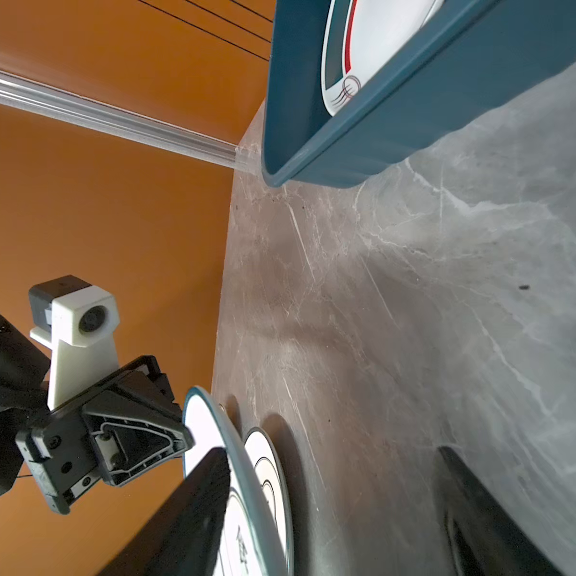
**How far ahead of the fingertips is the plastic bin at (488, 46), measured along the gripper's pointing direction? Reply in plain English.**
Moving straight along its axis, the tool tip reaches the level of the plastic bin after 63 mm.

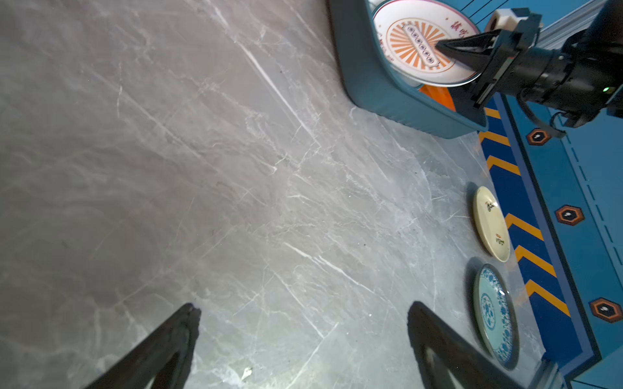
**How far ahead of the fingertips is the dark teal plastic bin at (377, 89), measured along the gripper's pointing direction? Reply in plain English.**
Moving straight along its axis, the tool tip reaches the level of the dark teal plastic bin after 234 mm.

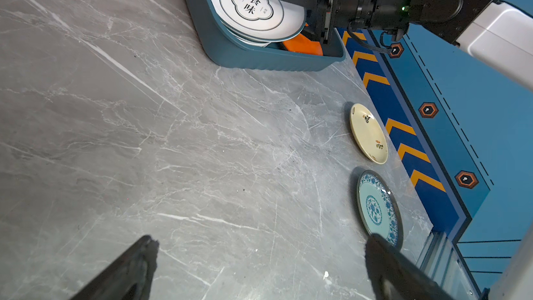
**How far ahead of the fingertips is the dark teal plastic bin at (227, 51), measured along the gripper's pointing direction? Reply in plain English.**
Moving straight along its axis, the tool tip reaches the level of the dark teal plastic bin after 256 mm.

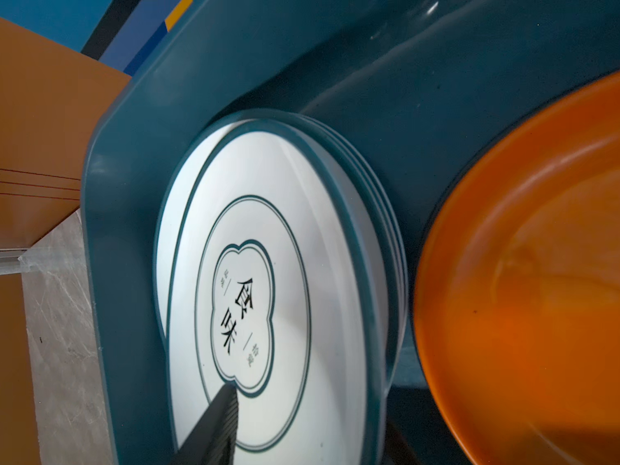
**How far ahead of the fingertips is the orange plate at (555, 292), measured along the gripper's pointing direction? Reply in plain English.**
Moving straight along its axis, the tool tip reaches the level of the orange plate after 20 mm.

